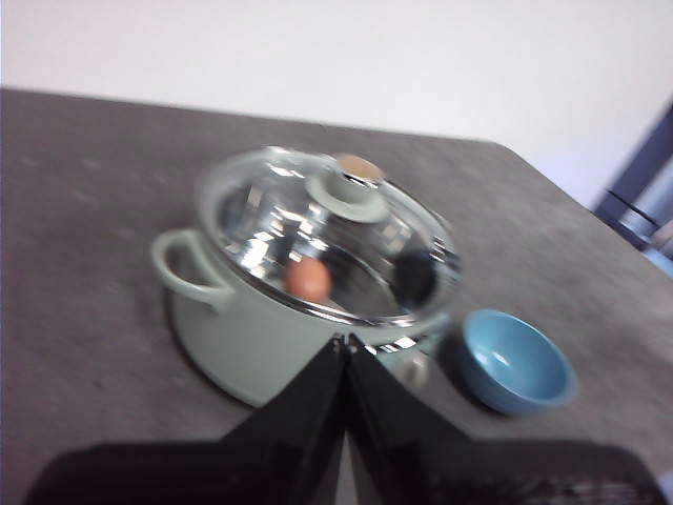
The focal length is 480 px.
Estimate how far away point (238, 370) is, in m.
0.364
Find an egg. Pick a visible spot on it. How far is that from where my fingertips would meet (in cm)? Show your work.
Where the fingertips would meet: at (344, 349), depth ≈ 13.3 cm
Egg: at (307, 278), depth ≈ 42.9 cm
Ahead = object depth - fingertip depth = 42.9 - 13.3 = 29.6 cm
Right of the fingertips ≈ -3.3 cm
Down from the fingertips ≈ -0.4 cm
Total distance = √(ahead² + right² + down²) = √(29.6² + (-3.3)² + (-0.4)²) = 29.8 cm
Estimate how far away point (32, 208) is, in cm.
50.6
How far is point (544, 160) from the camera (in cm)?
136.9
